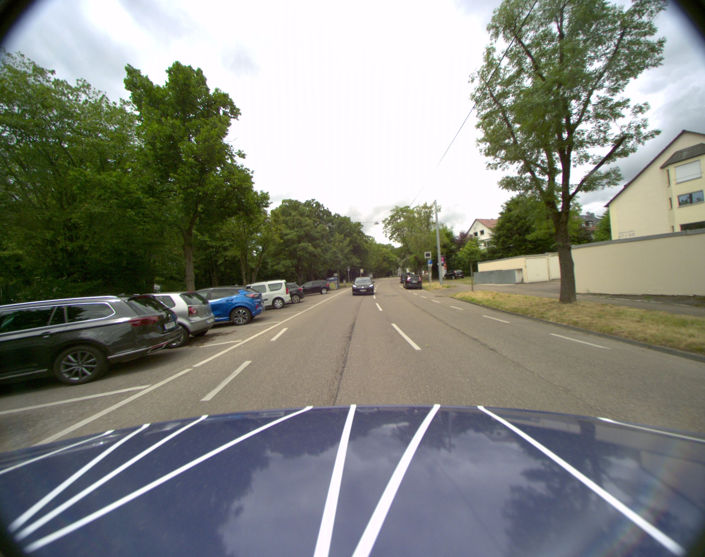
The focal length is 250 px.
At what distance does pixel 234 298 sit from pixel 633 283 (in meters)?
16.5

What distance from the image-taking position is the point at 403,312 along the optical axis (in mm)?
11306

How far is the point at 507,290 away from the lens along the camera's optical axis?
17369 millimetres

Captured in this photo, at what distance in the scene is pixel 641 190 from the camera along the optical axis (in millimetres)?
25549

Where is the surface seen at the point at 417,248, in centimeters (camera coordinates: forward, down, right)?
(3106, -416, 798)

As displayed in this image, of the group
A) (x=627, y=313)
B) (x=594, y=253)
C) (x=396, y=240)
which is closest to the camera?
(x=627, y=313)

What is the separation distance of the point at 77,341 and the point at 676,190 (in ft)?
133

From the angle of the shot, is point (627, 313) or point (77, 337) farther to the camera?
point (627, 313)

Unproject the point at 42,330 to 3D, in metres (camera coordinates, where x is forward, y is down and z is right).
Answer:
(4.03, 0.80, -5.06)

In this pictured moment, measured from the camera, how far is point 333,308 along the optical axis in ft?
43.8

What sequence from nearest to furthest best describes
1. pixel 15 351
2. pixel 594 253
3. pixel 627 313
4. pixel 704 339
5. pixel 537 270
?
pixel 15 351, pixel 704 339, pixel 627 313, pixel 594 253, pixel 537 270

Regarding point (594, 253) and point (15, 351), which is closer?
point (15, 351)

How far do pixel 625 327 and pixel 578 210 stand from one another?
5.21 m

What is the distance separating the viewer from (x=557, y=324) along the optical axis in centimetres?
733

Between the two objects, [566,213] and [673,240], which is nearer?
[566,213]

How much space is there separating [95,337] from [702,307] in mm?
15689

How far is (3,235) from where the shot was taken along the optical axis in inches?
367

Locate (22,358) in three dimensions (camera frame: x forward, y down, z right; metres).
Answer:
(3.85, 1.20, -5.15)

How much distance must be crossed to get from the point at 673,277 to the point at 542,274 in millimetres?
12618

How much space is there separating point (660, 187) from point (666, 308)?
90.2 ft

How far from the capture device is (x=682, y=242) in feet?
30.4

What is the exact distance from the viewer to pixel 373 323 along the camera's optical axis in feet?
28.8

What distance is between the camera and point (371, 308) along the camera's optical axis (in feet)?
41.9
